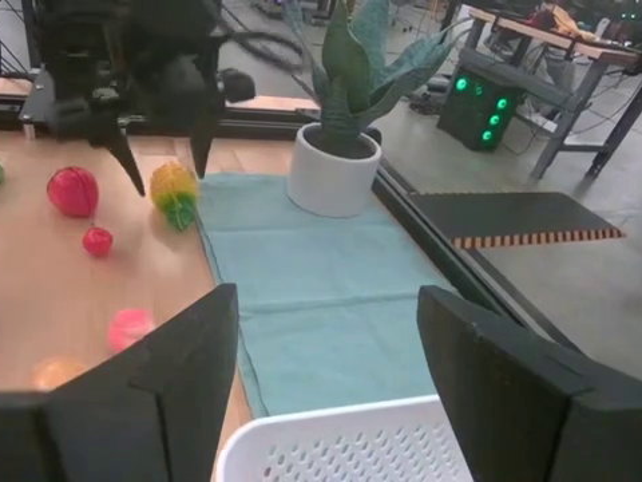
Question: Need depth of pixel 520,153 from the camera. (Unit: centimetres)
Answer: About 333.2 cm.

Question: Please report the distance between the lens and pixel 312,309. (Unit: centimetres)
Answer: About 37.2 cm.

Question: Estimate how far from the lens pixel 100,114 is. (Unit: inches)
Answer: About 13.2 in.

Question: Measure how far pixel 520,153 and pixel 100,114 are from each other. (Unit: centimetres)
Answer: About 345.7 cm.

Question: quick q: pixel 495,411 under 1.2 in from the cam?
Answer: No.

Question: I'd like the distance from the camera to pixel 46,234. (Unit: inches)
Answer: About 14.5 in.

